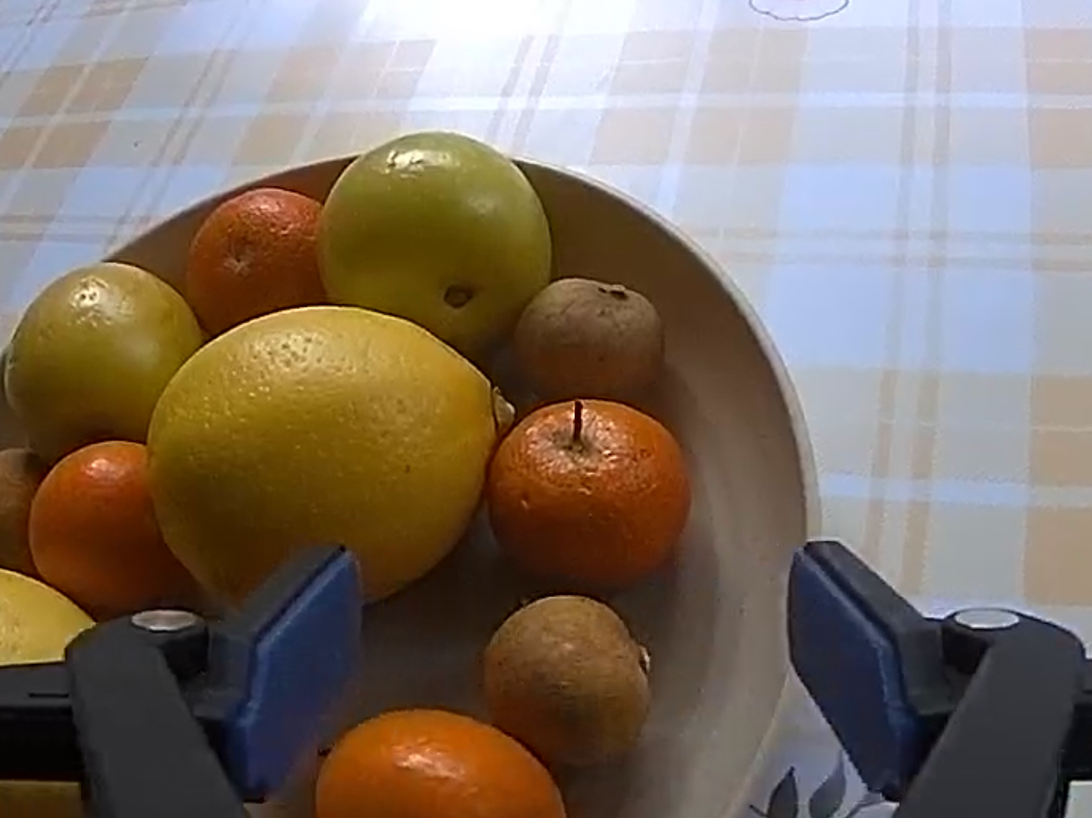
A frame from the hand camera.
Q1. Let's figure out how wide the brown kiwi located at (561, 669) is. Answer in mm. A rough figure will do. Spell it out.
A1. Twenty-six millimetres

Q2. Estimate the camera's range to the brown kiwi located at (561, 669). Answer in mm. A rough figure will do. Spell it out.
A2. One hundred seventy-six millimetres

